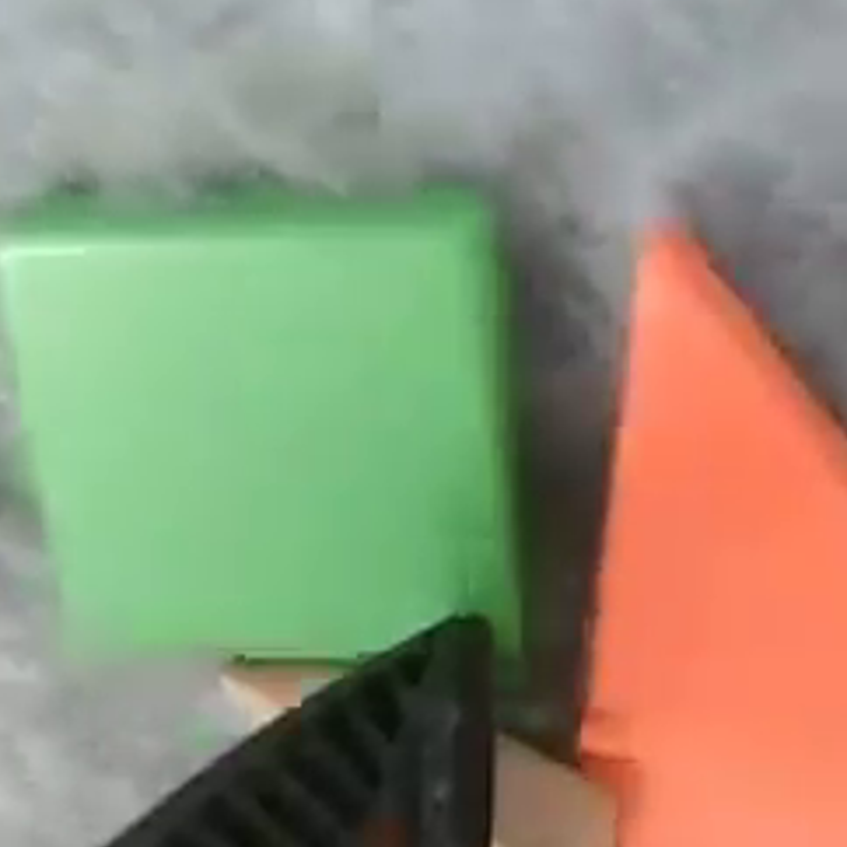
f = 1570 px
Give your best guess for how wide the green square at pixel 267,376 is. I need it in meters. 0.037 meters.
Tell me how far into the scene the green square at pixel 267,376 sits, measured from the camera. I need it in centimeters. 11.7 centimeters.
